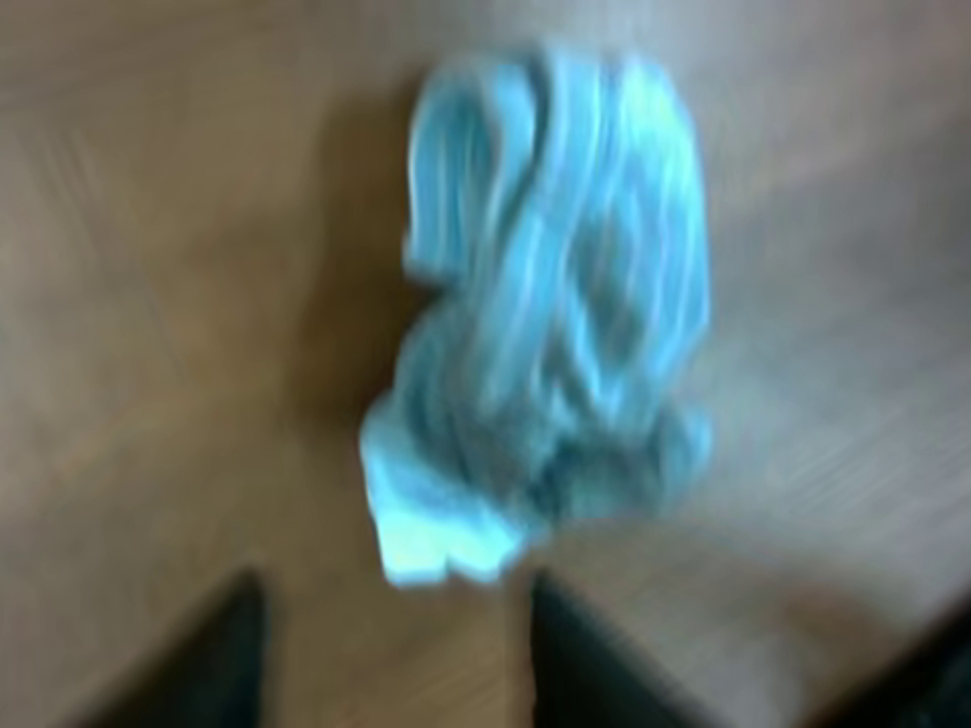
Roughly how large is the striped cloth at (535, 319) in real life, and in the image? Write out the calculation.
Actual span ≈ 16.8 cm
Edges: (535, 51), (535, 540)
Span in the image = 540 - 51 = 489 px
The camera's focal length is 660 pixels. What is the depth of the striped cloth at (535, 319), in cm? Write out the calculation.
Distance = focal length · actual span / span in the image = 660 · 16.8 / 489 = 22.7 cm
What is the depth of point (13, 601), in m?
0.196
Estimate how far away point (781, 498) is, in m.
0.332
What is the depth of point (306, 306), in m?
0.207
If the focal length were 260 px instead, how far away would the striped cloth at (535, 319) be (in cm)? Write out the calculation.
Distance = focal length · actual span / span in the image = 260 · 16.8 / 489 = 8.9 cm
